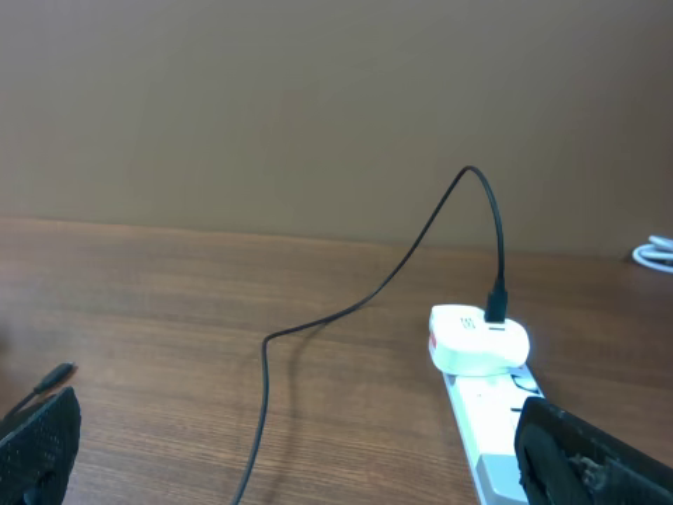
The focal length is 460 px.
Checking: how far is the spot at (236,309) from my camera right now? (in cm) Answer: 46.5 centimeters
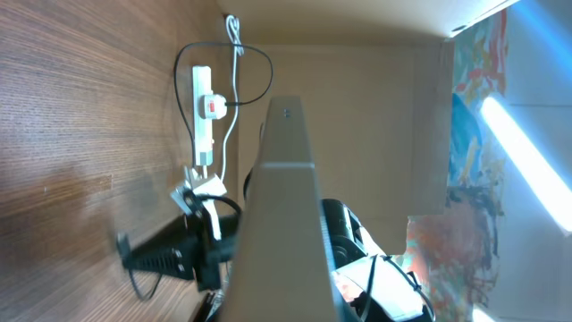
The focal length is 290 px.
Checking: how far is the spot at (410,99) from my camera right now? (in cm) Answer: 101.8 centimeters
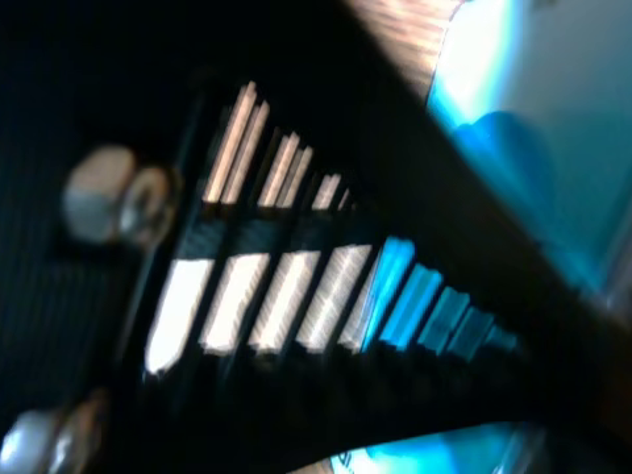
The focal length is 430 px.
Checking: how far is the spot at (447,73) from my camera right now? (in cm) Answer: 11.5 centimeters
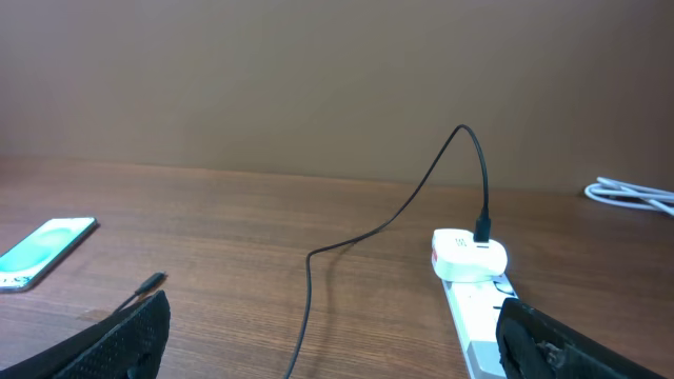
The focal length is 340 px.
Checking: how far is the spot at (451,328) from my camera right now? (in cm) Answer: 32.0 centimeters
